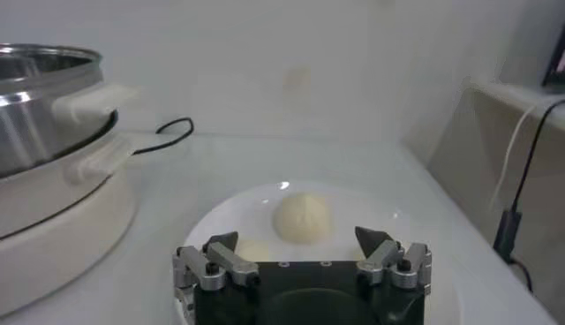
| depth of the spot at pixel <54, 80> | 10 in. |
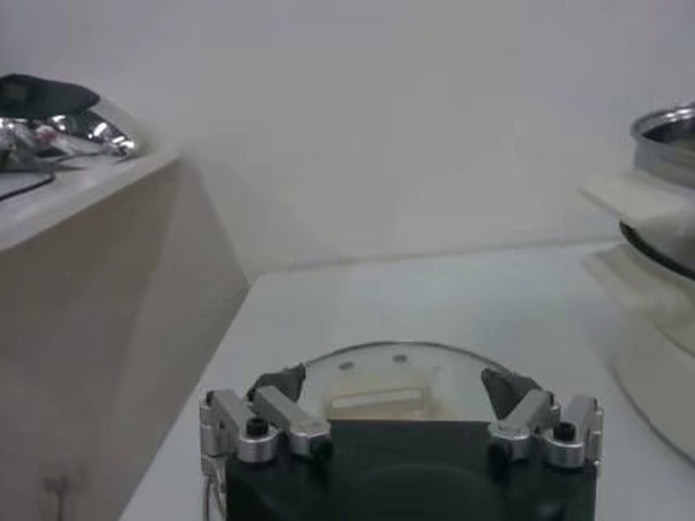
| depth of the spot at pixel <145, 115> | 25 in. |
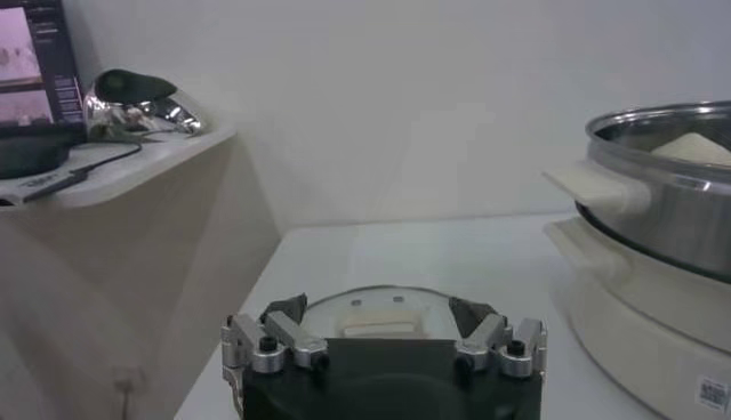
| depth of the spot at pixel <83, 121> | 25 in. |
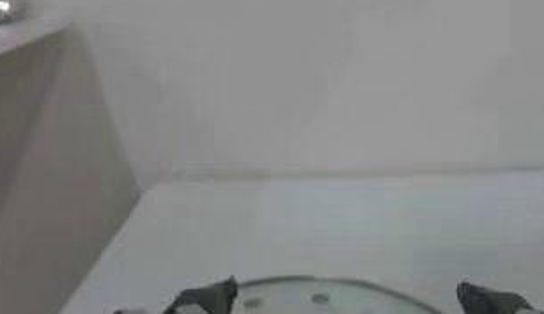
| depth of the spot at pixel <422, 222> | 23 in. |
